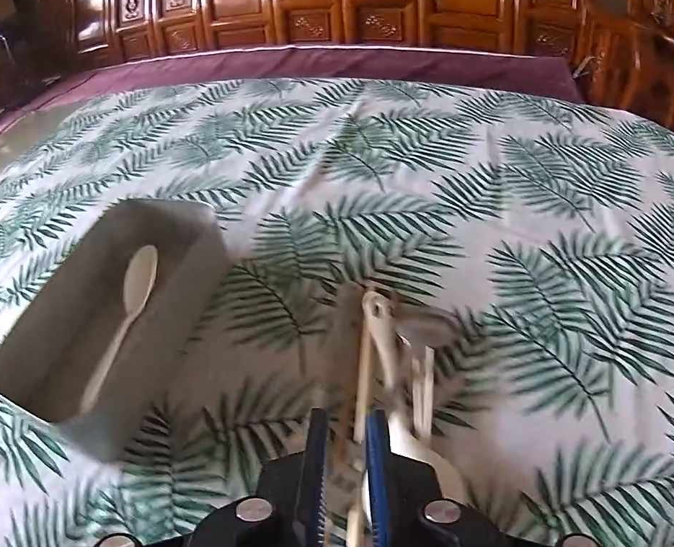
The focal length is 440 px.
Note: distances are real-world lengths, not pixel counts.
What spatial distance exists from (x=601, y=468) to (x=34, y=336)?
1.356ft

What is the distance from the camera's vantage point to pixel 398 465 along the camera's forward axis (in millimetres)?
92

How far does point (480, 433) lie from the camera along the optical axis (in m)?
0.245

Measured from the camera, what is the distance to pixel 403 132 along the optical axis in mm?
510

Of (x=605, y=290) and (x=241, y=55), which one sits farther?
(x=241, y=55)

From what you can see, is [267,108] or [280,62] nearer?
[267,108]

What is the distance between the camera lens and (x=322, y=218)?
40.2 centimetres

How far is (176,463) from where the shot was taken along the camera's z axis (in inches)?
9.69

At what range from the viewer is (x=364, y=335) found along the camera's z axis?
0.993 ft

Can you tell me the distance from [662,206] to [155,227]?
519 mm

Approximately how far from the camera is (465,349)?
0.289 metres

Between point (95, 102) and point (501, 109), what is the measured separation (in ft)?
2.491

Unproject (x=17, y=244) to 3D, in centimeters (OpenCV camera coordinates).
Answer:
(-39.2, -4.5, 44.4)

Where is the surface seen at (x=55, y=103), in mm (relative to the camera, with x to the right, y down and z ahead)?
(-968, -613, 1236)

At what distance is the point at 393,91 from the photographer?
1.979 feet

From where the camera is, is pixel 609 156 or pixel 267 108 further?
pixel 267 108

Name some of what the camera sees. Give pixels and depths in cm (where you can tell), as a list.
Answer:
- table (602,262): 33.6 cm
- spoon (127,320)
- chopstick (359,507)

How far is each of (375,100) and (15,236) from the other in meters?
0.514
